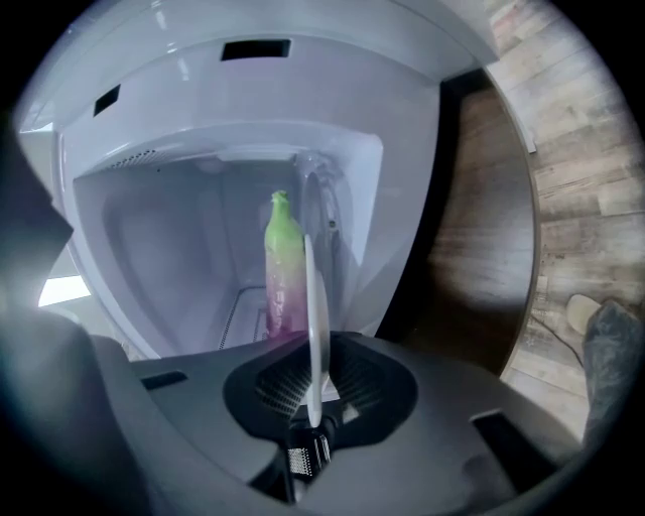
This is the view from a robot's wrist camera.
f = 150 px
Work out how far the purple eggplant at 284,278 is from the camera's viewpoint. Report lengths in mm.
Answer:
112 mm
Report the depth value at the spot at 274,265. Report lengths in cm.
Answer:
11.4 cm
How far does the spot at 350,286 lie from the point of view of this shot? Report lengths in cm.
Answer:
9.0 cm
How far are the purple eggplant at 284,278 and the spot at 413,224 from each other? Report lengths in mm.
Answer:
92 mm
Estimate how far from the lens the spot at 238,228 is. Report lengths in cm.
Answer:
29.6 cm
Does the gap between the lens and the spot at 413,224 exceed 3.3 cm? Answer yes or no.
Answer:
yes
